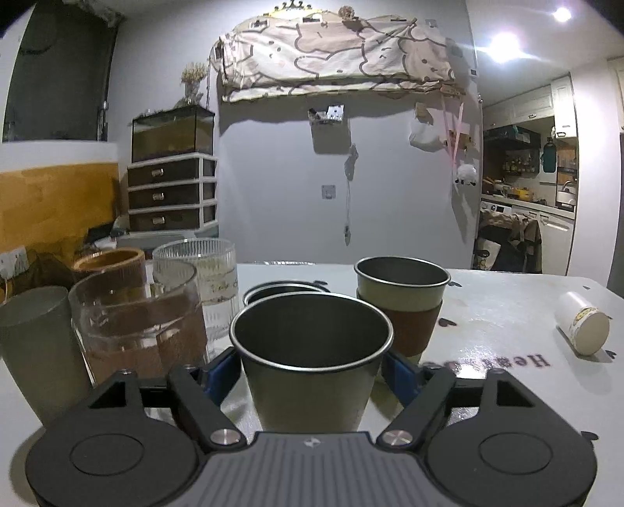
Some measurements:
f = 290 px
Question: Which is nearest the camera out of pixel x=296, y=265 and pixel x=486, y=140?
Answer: pixel x=296, y=265

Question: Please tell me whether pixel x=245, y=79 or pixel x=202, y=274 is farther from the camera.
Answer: pixel x=245, y=79

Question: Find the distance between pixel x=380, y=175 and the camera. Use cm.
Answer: 110.0 centimetres

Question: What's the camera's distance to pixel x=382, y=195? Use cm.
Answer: 112.5 centimetres

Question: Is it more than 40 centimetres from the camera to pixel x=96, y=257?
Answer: no

